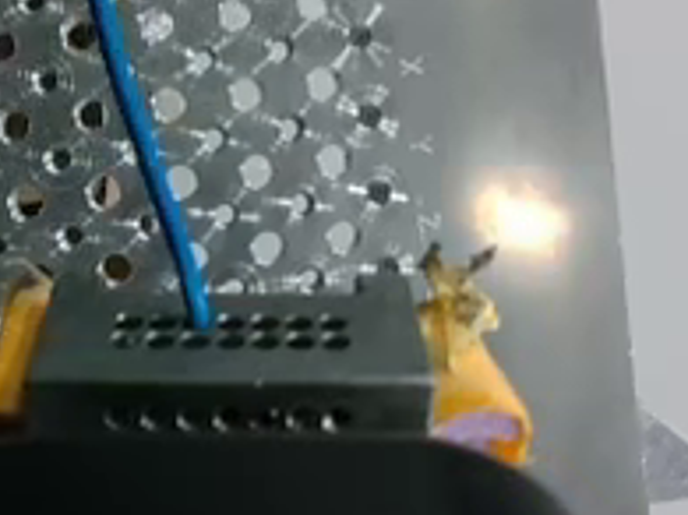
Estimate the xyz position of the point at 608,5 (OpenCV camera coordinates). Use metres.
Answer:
(0.073, -0.070, 0.309)

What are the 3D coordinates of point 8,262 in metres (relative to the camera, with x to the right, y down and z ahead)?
(-0.091, 0.001, 0.281)

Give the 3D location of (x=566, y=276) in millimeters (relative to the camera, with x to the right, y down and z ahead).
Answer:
(61, 6, 304)

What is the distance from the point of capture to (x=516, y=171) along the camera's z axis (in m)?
0.300

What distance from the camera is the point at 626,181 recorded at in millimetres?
314

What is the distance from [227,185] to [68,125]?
4.5cm

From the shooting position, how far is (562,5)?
0.300 m

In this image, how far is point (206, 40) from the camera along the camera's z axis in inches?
11.10

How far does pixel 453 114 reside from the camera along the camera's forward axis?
29.5cm

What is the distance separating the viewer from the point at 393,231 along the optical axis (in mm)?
295

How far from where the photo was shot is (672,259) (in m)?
0.320

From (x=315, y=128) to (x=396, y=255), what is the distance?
0.042m

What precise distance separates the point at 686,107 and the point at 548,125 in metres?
0.044

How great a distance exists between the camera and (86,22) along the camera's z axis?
10.90 inches

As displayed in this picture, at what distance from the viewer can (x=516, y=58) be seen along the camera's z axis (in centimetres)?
29.8

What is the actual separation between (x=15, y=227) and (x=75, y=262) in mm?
19

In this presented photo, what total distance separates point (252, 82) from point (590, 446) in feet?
0.457

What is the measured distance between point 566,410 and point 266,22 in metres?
0.136
